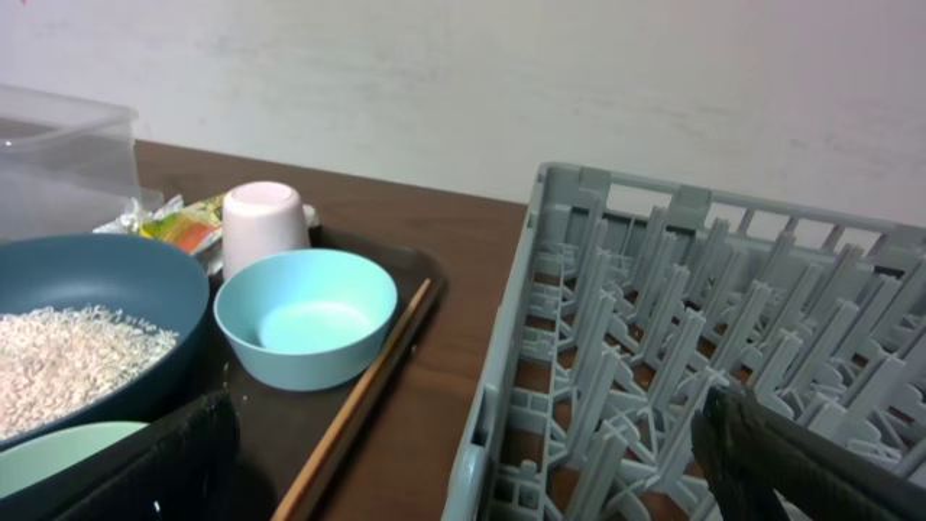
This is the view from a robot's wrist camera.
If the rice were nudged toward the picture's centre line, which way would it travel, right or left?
right
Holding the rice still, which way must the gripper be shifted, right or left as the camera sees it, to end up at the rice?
left
